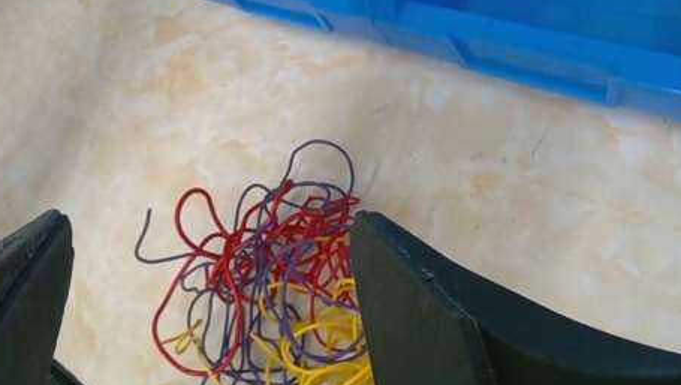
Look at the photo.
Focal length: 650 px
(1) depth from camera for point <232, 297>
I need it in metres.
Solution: 0.363 metres
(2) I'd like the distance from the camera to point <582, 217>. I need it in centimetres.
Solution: 31.8 centimetres
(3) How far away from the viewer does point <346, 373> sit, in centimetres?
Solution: 33.2 centimetres
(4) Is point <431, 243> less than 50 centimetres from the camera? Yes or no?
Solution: Yes
